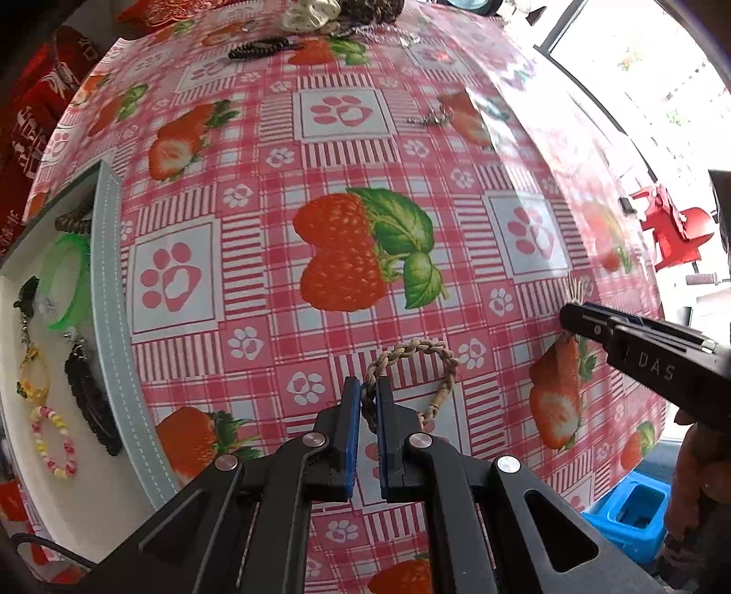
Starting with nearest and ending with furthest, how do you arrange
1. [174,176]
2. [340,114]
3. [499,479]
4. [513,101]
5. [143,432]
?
[499,479] < [143,432] < [174,176] < [340,114] < [513,101]

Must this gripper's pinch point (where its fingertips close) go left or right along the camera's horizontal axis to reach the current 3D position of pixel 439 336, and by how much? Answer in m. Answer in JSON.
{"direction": "right", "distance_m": 0.042}

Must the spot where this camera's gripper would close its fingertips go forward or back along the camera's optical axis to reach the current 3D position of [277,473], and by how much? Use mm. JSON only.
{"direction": "back", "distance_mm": 66}

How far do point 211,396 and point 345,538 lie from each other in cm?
11.8

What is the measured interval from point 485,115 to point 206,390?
1.049 ft

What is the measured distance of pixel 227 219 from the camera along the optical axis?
155 mm

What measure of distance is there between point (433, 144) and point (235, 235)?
0.160 meters

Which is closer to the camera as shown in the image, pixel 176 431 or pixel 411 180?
pixel 176 431

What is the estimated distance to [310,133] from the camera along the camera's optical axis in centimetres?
17.5

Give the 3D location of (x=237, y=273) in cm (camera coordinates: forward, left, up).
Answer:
(15.1, 7.6, 2.3)

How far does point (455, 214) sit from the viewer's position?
0.177 meters

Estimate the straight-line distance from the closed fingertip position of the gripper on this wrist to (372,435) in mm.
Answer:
37

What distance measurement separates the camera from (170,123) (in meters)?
0.162

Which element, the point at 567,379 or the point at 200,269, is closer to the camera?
the point at 200,269

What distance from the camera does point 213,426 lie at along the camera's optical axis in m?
0.133

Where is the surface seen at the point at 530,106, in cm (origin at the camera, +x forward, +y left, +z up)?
(22.9, -19.4, 24.8)

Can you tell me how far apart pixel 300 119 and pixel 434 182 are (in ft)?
0.377

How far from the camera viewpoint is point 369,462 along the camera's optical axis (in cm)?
14.3

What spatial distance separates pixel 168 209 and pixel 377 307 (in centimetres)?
15.9

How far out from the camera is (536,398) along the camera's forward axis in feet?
0.533

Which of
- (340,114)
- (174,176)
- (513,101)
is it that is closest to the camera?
(174,176)

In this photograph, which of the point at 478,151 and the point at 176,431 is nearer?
the point at 176,431

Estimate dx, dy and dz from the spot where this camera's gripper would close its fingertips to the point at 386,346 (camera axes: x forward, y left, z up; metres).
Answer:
(0.025, -0.010, 0.016)

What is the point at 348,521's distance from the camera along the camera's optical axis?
135mm

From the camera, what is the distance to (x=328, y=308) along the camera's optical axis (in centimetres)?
15.4

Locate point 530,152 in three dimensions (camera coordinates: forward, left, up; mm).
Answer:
(206, -155, 153)

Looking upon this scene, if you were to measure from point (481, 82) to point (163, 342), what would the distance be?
0.385 metres
